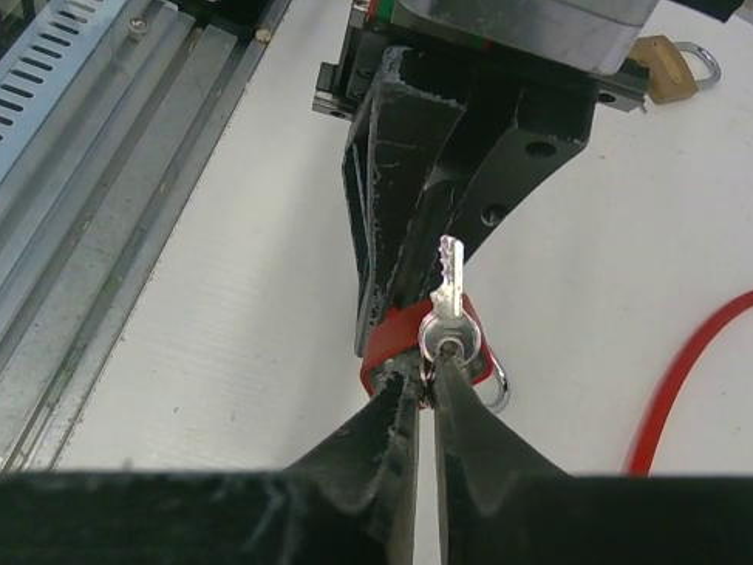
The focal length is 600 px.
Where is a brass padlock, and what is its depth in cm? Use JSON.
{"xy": [673, 82], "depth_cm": 54.8}
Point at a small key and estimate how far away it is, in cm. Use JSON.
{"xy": [447, 325], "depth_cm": 15.2}
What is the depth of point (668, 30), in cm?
60.3
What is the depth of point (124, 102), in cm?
36.9
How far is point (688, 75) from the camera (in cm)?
56.0
